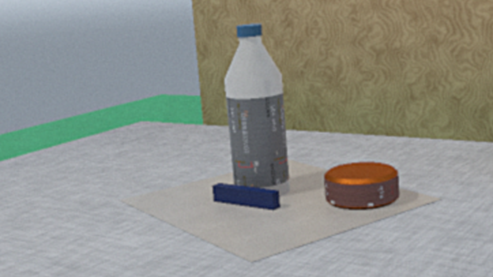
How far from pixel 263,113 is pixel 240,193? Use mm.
96 mm.
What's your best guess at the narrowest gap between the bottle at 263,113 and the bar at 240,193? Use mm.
9 mm.
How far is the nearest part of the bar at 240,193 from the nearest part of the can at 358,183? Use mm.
52 mm.
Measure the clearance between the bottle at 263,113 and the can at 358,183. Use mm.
56 mm.
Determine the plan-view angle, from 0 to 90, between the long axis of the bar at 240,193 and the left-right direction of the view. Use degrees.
38°.
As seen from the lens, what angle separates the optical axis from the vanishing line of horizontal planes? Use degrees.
12°.
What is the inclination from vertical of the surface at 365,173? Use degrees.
89°.
